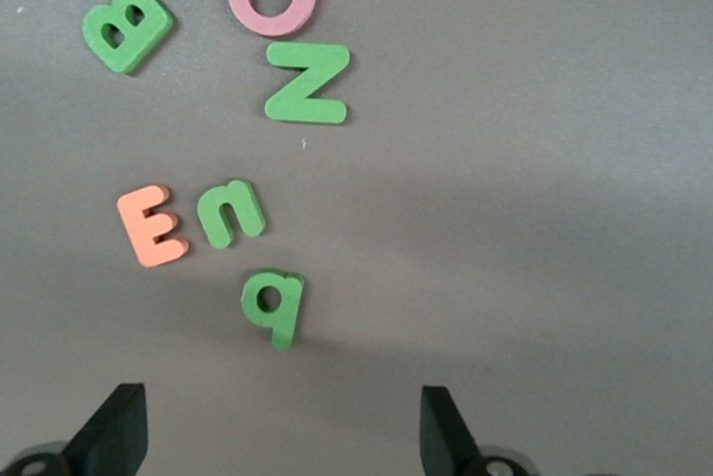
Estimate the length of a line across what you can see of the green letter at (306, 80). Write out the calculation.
True size ~ 3.0 cm
Edges: (304, 122), (308, 43)
Size in the image = sqrt((308 - 304)**2 + (122 - 43)**2) = 79 px
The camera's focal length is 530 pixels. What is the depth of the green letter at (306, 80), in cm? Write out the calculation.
Depth = focal length * true size / size in the image = 530 * 3.0 / 79 = 20.1 cm
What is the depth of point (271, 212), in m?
0.22
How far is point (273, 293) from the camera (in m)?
0.23
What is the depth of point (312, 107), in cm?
20.7
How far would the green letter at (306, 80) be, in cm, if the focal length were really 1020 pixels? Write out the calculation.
Depth = focal length * true size / size in the image = 1020 * 3.0 / 79 = 38.7 cm
